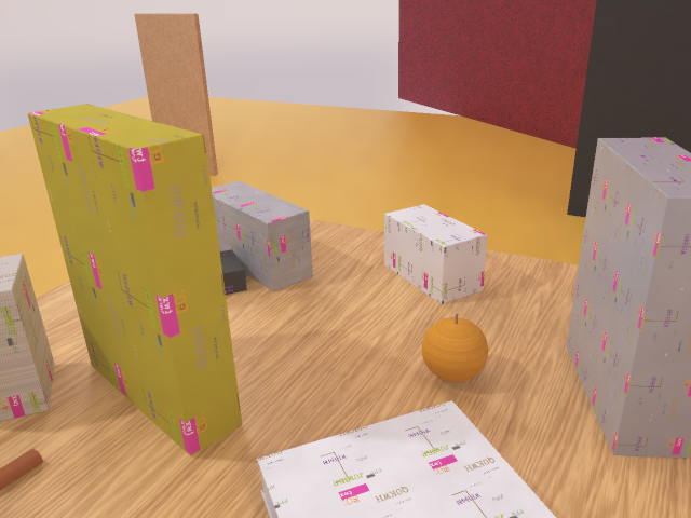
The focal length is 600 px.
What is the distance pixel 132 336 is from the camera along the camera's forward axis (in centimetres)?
49.7

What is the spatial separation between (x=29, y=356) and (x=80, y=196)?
15.7cm

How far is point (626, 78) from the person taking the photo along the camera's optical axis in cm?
255.4

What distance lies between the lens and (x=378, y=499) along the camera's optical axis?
0.405 m

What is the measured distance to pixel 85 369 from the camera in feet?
1.995

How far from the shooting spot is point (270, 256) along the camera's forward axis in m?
0.725

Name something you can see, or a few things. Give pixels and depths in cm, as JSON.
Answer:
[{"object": "box", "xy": [435, 253], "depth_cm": 69.2}]

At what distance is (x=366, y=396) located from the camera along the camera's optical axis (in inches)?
21.89

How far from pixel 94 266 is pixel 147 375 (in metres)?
0.103

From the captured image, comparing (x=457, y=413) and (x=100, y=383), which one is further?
(x=100, y=383)

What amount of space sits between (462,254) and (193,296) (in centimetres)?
35.2

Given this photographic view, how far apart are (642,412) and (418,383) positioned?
7.66 inches

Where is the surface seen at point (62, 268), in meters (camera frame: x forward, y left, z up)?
(2.524, 1.197, -0.039)

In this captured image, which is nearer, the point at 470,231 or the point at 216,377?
the point at 216,377

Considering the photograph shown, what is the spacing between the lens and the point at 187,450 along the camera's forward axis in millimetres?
493

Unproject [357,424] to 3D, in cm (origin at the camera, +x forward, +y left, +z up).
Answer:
(52.2, -1.1, -14.5)

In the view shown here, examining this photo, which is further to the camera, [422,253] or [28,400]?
[422,253]

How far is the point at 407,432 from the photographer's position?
1.520ft
